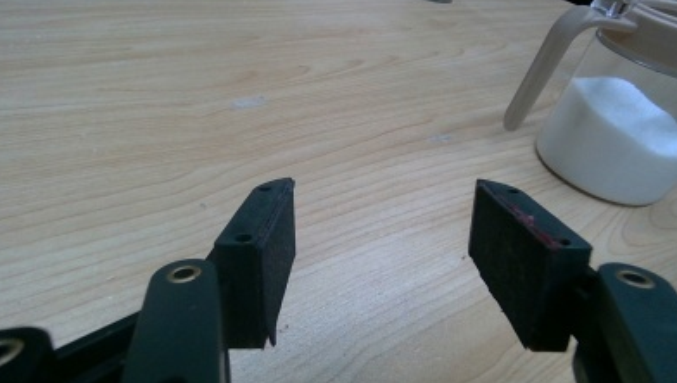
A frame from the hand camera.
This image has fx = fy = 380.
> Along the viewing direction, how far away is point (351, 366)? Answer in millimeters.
128 millimeters
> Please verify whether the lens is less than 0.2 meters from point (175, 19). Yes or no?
No
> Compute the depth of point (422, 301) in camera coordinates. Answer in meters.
0.150 meters
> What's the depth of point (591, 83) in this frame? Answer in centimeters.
19.5 centimeters
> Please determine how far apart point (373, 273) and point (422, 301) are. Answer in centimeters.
2.2 centimeters
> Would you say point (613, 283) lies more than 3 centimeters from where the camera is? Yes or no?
Yes
